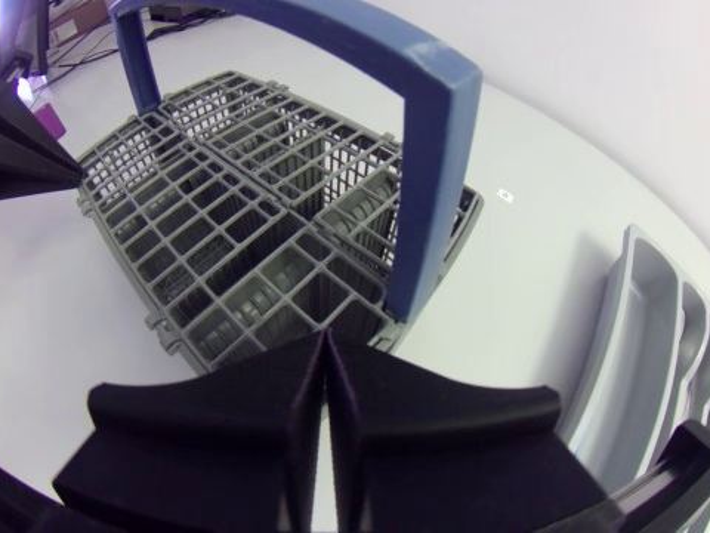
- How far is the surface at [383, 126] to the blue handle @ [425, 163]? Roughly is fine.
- 34 cm.
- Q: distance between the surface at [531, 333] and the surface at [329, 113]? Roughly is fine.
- 23 cm.
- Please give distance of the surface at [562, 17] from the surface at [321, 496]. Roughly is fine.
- 64 cm.
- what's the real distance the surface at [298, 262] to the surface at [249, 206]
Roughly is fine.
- 4 cm.
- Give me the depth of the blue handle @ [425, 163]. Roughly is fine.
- 8 cm.
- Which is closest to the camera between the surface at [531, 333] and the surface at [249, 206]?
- The surface at [249, 206].
